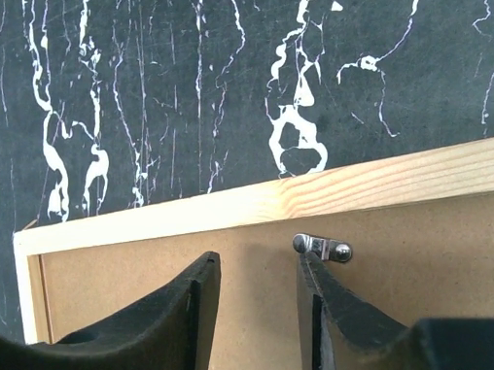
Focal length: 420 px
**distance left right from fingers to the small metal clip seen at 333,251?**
1.1 in right

